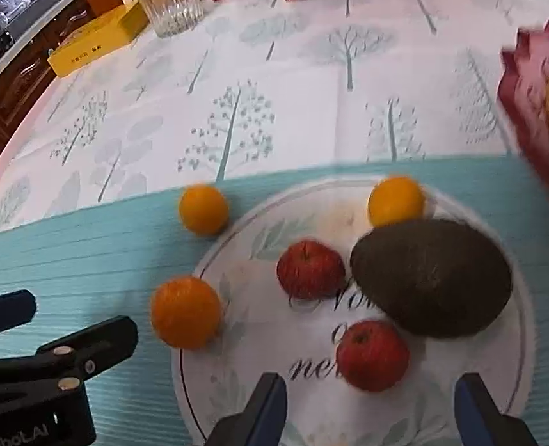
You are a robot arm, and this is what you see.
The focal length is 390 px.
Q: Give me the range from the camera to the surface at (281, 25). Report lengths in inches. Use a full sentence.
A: From the lens, the surface at (281, 25) is about 16.7 inches away.
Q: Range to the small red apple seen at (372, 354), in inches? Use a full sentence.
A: The small red apple seen at (372, 354) is at a depth of 6.1 inches.
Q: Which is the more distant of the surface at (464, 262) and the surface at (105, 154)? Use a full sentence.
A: Between the surface at (105, 154) and the surface at (464, 262), the one that lies farther from the camera is the surface at (105, 154).
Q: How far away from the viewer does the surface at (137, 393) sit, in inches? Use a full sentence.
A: The surface at (137, 393) appears at a camera distance of 8.4 inches.
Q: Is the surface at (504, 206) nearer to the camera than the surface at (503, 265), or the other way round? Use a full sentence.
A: Looking at the surface at (503, 265) and the surface at (504, 206), the camera sits closer to the surface at (503, 265).
